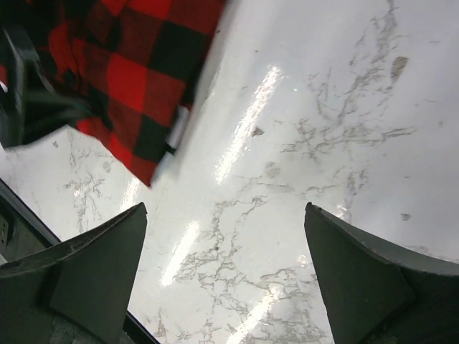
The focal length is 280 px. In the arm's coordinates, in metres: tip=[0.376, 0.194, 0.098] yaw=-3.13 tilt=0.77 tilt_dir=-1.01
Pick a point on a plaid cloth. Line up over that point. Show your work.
Plaid cloth: pixel (131, 55)
Where the gripper would land: (273, 176)
Error right in the picture ~ -0.117 m
Error up in the picture ~ 0.097 m
Picture right, in the arm's axes = (cos(yaw), sin(yaw)) = (cos(-3.13), sin(-3.13)) = (-1.000, -0.012)
Picture up, in the arm's axes = (-sin(yaw), cos(yaw)) = (0.012, -1.000)
Move = error right * picture right + error up * picture up = -0.117 * (-1.000, -0.012) + 0.097 * (0.012, -1.000) = (0.118, -0.096) m
Goal = tip + move = (0.376, 0.194) + (0.118, -0.096) = (0.494, 0.098) m
Distance to move = sqrt(0.118**2 + (-0.096)**2) = 0.152 m
Lined up to begin with (within 0.02 m)? 0.152 >= 0.02, so no
